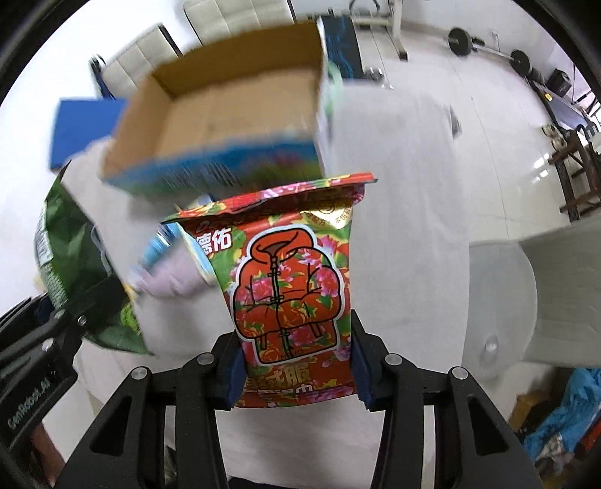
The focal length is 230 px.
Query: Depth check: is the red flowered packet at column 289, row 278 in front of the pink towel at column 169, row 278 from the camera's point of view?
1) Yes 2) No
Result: 1
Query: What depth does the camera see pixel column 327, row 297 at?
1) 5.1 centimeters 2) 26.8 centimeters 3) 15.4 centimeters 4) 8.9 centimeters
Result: 4
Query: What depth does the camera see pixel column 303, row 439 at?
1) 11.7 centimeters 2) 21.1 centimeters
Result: 2
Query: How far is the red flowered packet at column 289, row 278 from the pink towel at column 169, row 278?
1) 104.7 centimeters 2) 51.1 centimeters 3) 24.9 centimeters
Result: 3
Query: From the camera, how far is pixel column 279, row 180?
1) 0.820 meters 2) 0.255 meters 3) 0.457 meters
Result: 2
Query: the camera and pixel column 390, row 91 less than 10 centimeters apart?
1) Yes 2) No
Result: 2
